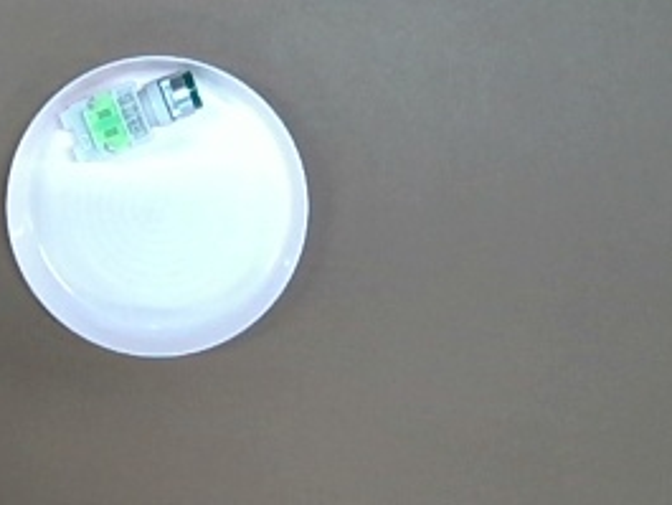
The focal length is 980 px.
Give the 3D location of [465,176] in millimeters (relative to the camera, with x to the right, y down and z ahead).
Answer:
(77, -47, 633)

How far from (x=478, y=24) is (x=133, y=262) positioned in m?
0.26

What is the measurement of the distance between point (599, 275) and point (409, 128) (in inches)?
6.04

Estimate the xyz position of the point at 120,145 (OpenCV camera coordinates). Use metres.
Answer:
(-0.127, -0.063, 0.572)

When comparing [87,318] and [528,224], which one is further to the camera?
[528,224]

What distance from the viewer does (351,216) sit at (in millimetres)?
628

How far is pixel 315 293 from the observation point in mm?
633

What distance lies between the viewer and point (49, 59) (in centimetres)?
58.6

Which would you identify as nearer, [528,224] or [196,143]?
[196,143]

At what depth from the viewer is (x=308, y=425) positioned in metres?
0.65

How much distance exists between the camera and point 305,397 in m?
0.64

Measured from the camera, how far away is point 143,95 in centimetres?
57.3

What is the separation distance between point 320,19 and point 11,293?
257 mm

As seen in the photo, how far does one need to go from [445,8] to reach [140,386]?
0.30m

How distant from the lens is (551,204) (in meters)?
0.64

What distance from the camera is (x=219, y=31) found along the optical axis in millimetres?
598

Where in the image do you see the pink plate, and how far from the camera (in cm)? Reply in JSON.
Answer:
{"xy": [178, 270], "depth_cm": 61.5}
